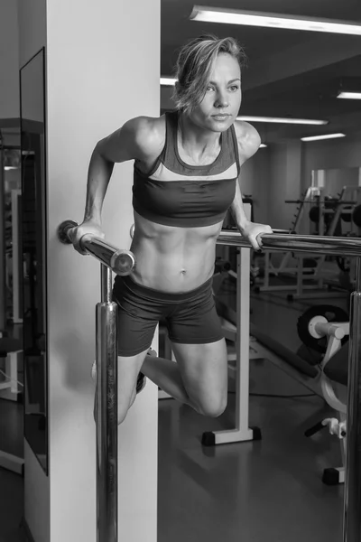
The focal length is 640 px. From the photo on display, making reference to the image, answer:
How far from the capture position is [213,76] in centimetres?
155

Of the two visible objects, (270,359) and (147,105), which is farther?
(270,359)

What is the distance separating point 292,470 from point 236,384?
27.2 inches

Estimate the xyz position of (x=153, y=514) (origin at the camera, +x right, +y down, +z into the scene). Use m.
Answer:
(-0.10, 0.93, 2.45)

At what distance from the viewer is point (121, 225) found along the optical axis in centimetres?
233

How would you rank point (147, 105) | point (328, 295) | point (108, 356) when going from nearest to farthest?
1. point (108, 356)
2. point (147, 105)
3. point (328, 295)

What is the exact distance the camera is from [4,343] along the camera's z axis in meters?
4.89

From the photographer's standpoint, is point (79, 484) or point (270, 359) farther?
point (270, 359)

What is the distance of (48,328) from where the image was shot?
229 cm

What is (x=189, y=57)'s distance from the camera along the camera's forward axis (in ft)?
5.18

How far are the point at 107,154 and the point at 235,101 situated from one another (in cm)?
39

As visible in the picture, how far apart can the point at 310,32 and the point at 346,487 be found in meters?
8.11

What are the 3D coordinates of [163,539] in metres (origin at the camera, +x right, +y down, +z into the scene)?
(-0.07, 1.16, 2.76)

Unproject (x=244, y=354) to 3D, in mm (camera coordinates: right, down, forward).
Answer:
(398, 522, 4008)

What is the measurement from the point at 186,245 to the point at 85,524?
121 cm

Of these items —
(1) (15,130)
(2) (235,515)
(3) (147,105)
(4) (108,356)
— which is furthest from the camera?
(1) (15,130)

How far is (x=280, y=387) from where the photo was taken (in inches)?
203

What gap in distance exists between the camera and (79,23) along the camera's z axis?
2166mm

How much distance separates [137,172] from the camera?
1725 mm

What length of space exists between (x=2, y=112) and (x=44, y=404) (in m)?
4.22

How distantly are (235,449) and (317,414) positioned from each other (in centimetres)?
92

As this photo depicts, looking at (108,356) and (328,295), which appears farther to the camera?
(328,295)

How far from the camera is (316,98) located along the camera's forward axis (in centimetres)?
1130
